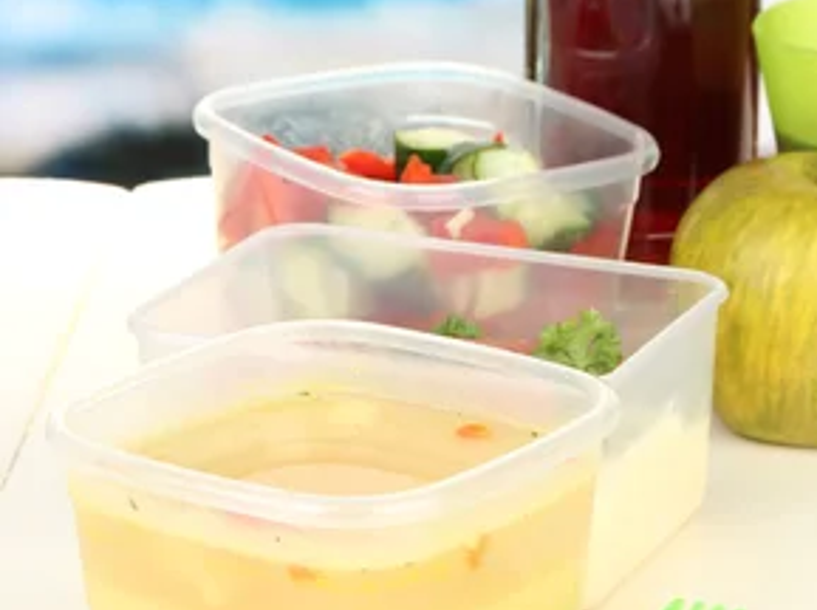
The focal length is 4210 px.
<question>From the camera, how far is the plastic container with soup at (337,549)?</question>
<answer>The camera is 0.950 meters from the plastic container with soup at (337,549).</answer>
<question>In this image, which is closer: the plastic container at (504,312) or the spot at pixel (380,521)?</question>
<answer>The nearer one is the spot at pixel (380,521).</answer>
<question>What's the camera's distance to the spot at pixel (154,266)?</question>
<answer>Depth: 1.376 meters.</answer>
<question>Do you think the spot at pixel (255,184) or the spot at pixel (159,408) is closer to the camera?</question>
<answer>The spot at pixel (159,408), by the look of it.</answer>
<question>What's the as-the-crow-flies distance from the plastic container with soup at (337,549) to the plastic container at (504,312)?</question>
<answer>Somewhere around 0.215 meters.</answer>
